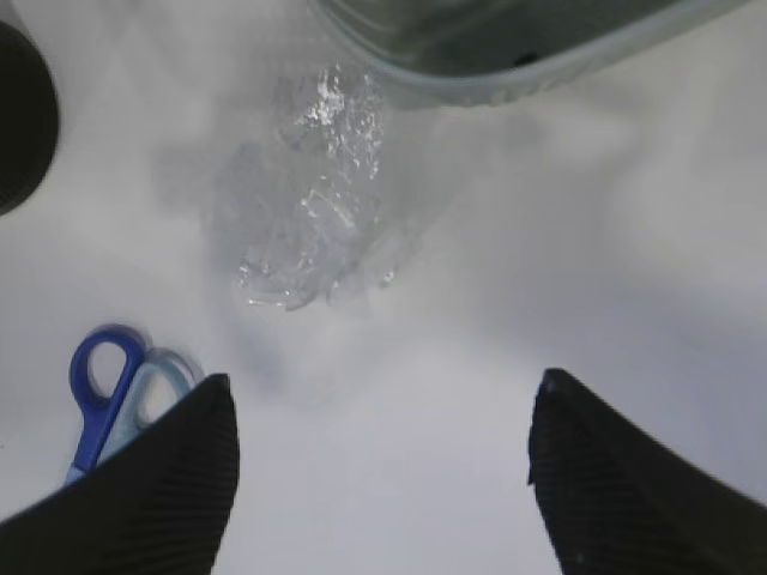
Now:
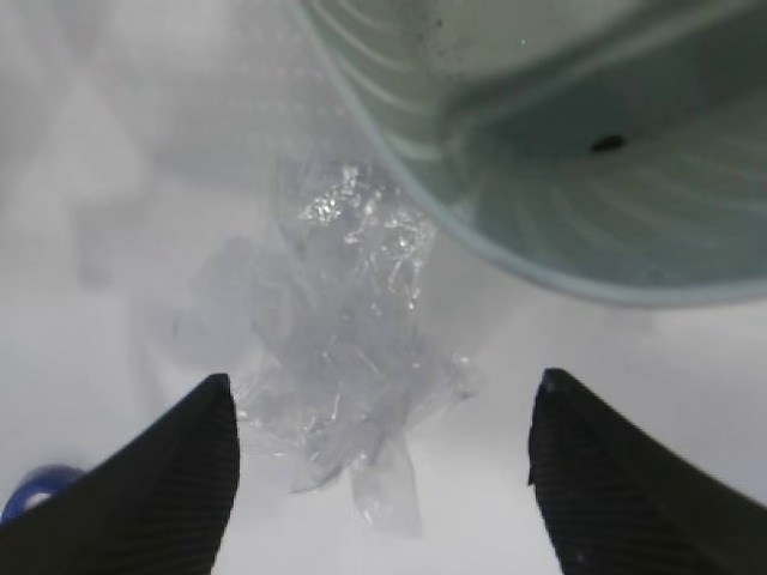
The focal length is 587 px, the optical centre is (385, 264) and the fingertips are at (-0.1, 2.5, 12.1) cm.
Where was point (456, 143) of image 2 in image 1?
[411, 55]
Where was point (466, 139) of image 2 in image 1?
[420, 54]
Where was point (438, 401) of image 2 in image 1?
[392, 243]
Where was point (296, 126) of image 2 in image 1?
[291, 53]
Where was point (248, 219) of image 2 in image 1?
[256, 127]
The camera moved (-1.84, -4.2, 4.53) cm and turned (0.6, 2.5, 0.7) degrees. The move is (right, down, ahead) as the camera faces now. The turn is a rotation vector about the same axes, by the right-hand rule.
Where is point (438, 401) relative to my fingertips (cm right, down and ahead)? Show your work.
In image 1: (392, 243)
Lens distortion: small
With the camera's turn undone = (392, 243) rotated by (-0.6, -2.5, -0.7) degrees = (366, 249)
Parallax in y = 249 - 401 = -152 px
Pixels from centre = 249 - 264 = -15 px
Depth = (focal length × move down - pixels from centre × move ahead) / parallax = (587 × (-4.2) - (-15) × 4.53) / (-152) = (-2465.4 - (-67.95)) / (-152) = -2397.45 / (-152) = 15.8 cm
Right of the camera = (x - centre x) × depth / focal length = (438 - 385) × 15.8 / 587 = 1.4 cm
Down from the camera = (y - centre y) × depth / focal length = (401 - 264) × 15.8 / 587 = 3.7 cm
Offset = (right, down, depth) - fingertips = (1.4, 3.7, 15.8) - (-0.1, 2.5, 12.1) = (1.5, 1.2, 3.7) cm
Between the fingers? no
